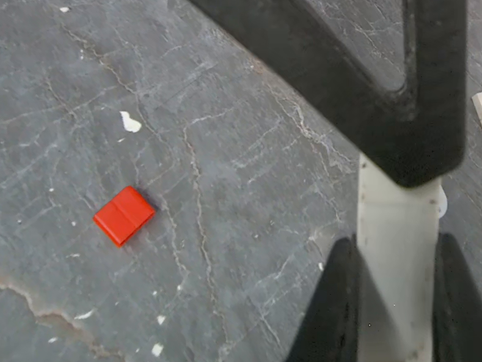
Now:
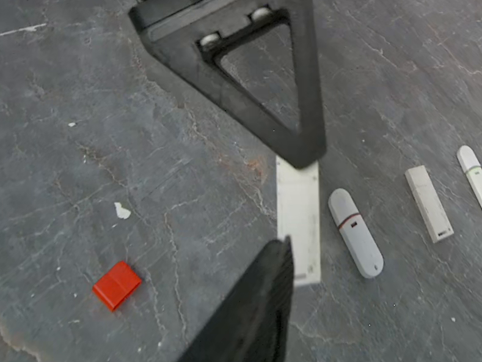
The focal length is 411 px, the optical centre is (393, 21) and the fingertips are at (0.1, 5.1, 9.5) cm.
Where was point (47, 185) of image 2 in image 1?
[35, 84]
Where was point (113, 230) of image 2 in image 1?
[120, 146]
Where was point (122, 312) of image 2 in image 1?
[132, 246]
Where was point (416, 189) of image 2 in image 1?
out of view
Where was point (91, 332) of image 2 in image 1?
[95, 269]
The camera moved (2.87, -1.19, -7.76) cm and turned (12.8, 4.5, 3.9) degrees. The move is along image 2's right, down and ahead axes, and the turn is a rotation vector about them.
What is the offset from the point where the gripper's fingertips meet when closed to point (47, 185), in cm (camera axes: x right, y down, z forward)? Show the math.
In image 1: (35, 84)
Lens distortion: small
With the camera's turn undone = (35, 84) rotated by (-12.8, -4.5, -3.9) degrees = (-47, 223)
Disparity in x = -47 − 47 = -94 px
Pixels from centre = -47 − 393 = -440 px
Depth = (focal length × move right − pixels from centre × move ahead) / disparity = (411 × 2.87 − (-440) × (-7.76)) / (-94) = (1179.57 − 3414.4) / (-94) = -2234.83 / (-94) = 23.8 cm
Right of the camera ≈ -20.1 cm
Down from the camera ≈ 8.9 cm
From the fingertips = (right, down, depth) − fingertips = (-20.1, 8.9, 23.8) − (0.1, 5.1, 9.5) = (-20.2, 3.8, 14.3) cm
Is that point where the fingertips would close? no
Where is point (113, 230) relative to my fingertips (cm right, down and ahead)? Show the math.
In image 1: (120, 146)
Lens distortion: small
With the camera's turn undone = (120, 146) rotated by (-12.8, -4.5, -3.9) degrees = (50, 291)
Disparity in x = 50 − 113 = -63 px
Pixels from centre = 50 − 393 = -343 px
Depth = (focal length × move right − pixels from centre × move ahead) / disparity = (411 × 2.87 − (-343) × (-7.76)) / (-63) = (1179.57 − 2661.68) / (-63) = -1482.11 / (-63) = 23.5 cm
Right of the camera ≈ -16.0 cm
Down from the camera ≈ 11.2 cm
From the fingertips = (right, down, depth) − fingertips = (-16.0, 11.2, 23.5) − (0.1, 5.1, 9.5) = (-16.1, 6.1, 14.0) cm
Is that point where the fingertips would close? no
